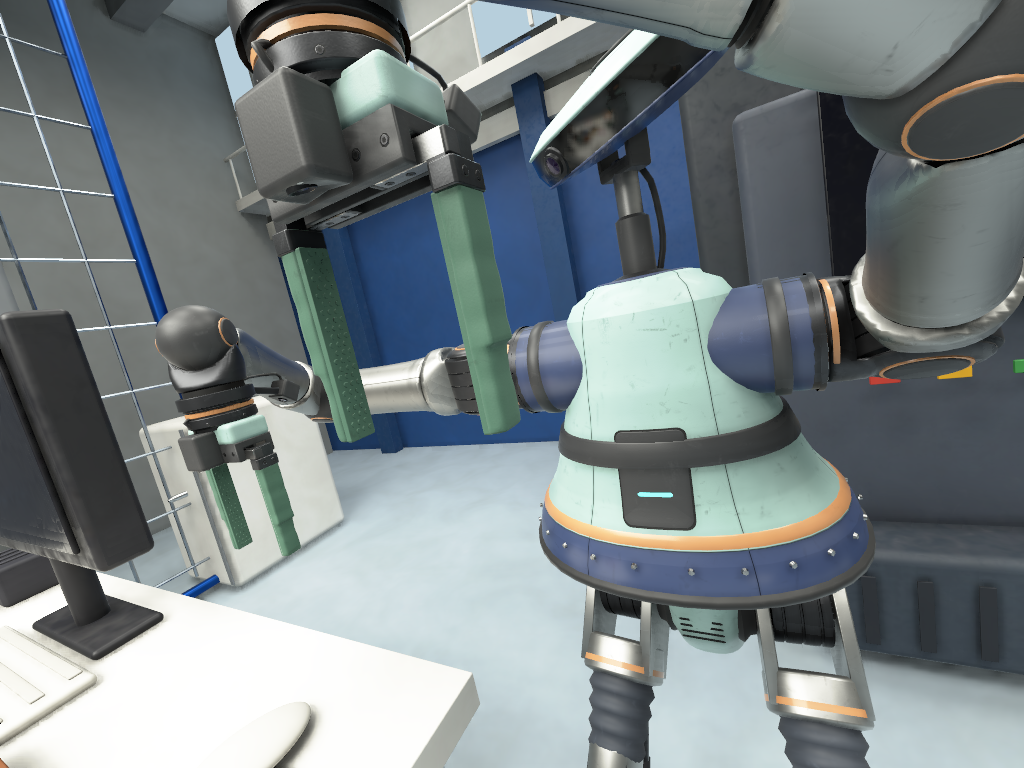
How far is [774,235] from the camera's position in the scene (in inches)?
46.28

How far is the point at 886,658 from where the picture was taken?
1.197 meters

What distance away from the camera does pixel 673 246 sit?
2857 millimetres

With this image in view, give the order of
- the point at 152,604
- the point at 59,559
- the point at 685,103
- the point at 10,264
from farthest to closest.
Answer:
the point at 10,264
the point at 685,103
the point at 152,604
the point at 59,559

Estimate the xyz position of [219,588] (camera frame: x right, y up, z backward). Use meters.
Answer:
(-1.624, -1.136, -2.373)

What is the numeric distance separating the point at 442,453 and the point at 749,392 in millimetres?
3801

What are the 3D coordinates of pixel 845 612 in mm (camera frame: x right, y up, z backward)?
(443, -303, -567)

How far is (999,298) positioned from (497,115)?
3538 millimetres

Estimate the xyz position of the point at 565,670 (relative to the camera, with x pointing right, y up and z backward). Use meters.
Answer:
(0.172, -0.922, -1.376)

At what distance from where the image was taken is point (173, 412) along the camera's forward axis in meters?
3.690

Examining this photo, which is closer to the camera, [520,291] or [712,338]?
[712,338]

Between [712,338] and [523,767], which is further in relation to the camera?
[523,767]

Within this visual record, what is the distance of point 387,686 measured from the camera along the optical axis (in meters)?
0.514

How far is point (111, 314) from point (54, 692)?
3.900m

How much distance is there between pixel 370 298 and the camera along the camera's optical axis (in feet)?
14.081

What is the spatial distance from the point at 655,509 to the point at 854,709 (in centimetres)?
38.6

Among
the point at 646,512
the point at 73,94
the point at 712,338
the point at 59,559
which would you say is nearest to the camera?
the point at 712,338

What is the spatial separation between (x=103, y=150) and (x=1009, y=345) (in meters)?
3.566

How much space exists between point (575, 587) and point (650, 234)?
1640 millimetres

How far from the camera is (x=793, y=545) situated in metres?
0.407

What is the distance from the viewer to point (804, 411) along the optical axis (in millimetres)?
1241

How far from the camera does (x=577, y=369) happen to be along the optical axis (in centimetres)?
48.5

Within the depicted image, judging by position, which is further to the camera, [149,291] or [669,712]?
[149,291]
